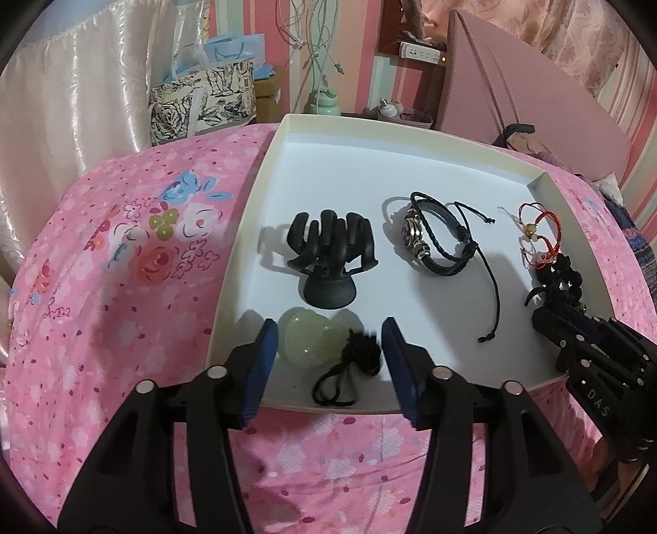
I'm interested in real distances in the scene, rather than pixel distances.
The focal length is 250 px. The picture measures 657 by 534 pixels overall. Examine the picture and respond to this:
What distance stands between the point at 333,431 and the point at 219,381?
76 millimetres

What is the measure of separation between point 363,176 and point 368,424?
192mm

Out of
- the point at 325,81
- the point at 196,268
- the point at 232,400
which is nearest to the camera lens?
the point at 232,400

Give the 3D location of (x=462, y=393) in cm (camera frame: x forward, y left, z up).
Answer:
(5.8, -3.9, -3.8)

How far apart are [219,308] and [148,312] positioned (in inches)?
2.81

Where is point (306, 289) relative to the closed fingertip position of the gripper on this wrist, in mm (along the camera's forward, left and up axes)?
(17, 13, 19)

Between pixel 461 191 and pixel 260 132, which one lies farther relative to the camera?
pixel 260 132

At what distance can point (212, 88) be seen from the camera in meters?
0.371

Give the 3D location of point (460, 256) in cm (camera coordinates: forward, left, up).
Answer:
(17.4, -10.0, 0.4)

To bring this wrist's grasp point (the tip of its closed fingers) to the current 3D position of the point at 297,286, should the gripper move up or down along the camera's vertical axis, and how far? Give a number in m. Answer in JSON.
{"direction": "up", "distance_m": 0.020}

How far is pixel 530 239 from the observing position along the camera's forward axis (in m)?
0.195

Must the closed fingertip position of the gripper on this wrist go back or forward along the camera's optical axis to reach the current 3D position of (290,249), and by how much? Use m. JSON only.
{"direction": "forward", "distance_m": 0.037}

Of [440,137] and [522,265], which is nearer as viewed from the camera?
[522,265]

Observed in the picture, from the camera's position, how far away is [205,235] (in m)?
0.167

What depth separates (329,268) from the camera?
5.16 inches

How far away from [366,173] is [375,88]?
78.8 cm

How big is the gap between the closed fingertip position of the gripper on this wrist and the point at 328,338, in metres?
0.008

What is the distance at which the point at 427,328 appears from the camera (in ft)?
0.470

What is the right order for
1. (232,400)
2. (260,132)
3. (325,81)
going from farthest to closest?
(325,81) → (260,132) → (232,400)

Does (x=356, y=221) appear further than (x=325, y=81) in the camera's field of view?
No

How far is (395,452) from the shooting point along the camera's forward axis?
0.103 metres

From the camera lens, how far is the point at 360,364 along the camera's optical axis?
12.8 cm

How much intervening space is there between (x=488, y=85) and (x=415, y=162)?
80.5cm

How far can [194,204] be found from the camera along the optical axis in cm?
17.9

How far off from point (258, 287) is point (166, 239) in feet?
0.270

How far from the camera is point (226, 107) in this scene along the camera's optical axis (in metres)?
0.407

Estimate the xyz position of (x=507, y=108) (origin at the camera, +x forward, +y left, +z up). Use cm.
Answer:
(66.0, -69.6, 59.5)
